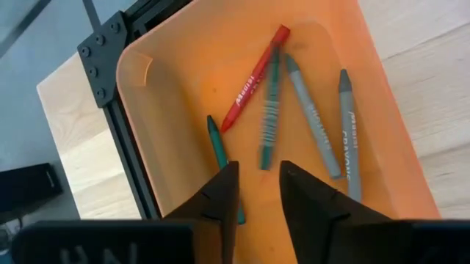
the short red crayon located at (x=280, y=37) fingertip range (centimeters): 10.2
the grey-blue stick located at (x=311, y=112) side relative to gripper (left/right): right
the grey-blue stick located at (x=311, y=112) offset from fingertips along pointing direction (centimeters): 5.5
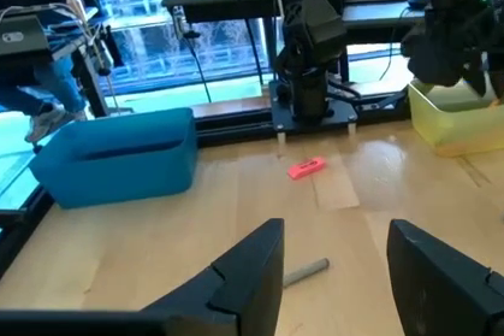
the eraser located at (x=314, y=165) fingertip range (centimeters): 40.3
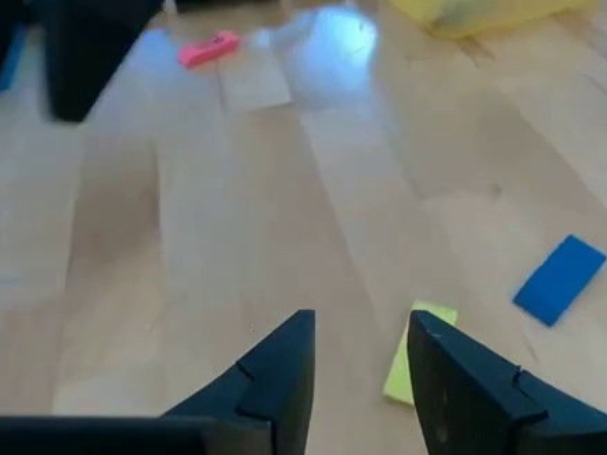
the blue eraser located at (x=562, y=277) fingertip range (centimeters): 13.7
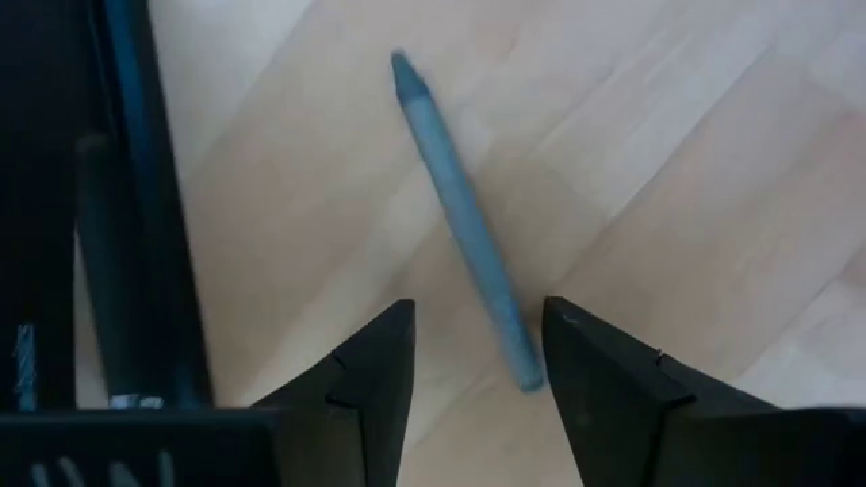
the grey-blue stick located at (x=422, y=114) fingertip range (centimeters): 5.4
